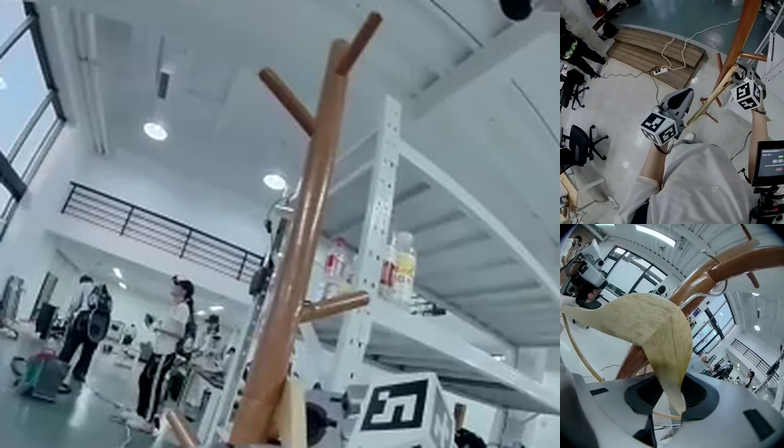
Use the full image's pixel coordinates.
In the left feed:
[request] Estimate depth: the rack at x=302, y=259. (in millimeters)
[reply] 268 mm
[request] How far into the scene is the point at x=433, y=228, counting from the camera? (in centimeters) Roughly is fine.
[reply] 99 cm
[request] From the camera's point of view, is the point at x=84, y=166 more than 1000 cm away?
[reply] no
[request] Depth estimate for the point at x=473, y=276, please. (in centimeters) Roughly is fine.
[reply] 117 cm
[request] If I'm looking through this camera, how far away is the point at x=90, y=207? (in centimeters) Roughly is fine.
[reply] 501 cm
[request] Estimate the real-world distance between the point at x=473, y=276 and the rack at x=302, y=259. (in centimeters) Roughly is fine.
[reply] 121 cm
